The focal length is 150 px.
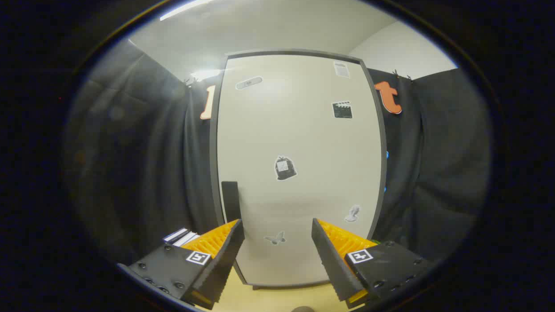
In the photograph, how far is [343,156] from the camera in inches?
9.67

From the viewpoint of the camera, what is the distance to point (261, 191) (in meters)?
0.246

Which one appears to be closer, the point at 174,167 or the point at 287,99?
the point at 287,99

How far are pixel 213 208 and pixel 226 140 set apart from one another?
0.700 meters

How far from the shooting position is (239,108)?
0.813 ft

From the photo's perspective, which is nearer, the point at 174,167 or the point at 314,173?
the point at 314,173

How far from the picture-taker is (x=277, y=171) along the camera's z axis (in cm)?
24.6

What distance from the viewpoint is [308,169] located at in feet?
0.808

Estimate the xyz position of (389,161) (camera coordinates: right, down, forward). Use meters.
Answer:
(0.622, 0.025, 0.638)

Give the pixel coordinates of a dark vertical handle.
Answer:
[230, 200]

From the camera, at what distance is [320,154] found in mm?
246

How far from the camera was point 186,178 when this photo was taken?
78.4 centimetres

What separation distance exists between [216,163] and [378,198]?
0.338m

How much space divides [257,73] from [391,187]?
0.898 m

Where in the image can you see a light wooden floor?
[277,302]

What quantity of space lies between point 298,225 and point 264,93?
0.294 meters

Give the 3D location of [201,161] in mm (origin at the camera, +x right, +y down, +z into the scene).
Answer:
(-451, 34, 783)

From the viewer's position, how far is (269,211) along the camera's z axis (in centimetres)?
24.6
